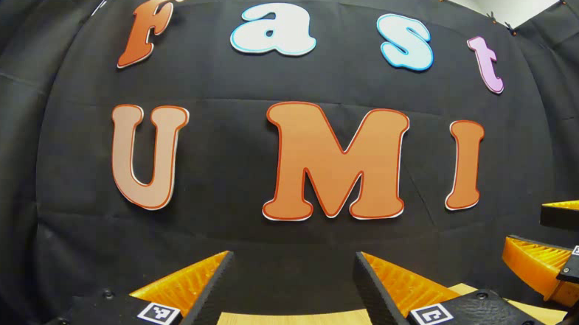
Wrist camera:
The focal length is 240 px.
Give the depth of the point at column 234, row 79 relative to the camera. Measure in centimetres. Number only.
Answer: 52.3
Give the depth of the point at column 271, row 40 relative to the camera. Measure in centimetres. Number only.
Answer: 53.5
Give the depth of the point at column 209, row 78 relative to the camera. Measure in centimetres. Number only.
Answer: 52.5
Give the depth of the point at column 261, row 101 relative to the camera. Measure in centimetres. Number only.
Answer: 51.7
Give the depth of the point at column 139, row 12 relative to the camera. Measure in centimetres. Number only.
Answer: 53.5
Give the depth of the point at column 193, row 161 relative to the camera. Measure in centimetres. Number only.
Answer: 51.0
